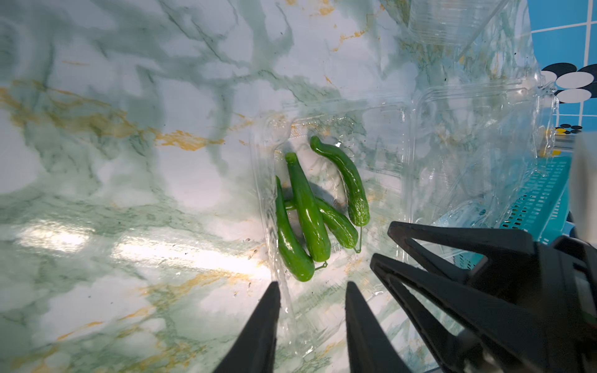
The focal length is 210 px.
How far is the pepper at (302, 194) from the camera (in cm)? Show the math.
Actual size ≈ 9.8 cm
Opposite edges: (289, 152), (323, 261)
Size in the image = √((323 - 289)² + (261 - 152)²) = 114 px
Distance = focal length × actual size / size in the image = 210 × 9.8 / 114 = 18.1 cm
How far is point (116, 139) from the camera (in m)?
0.119
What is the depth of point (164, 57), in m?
0.122
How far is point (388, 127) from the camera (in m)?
0.241
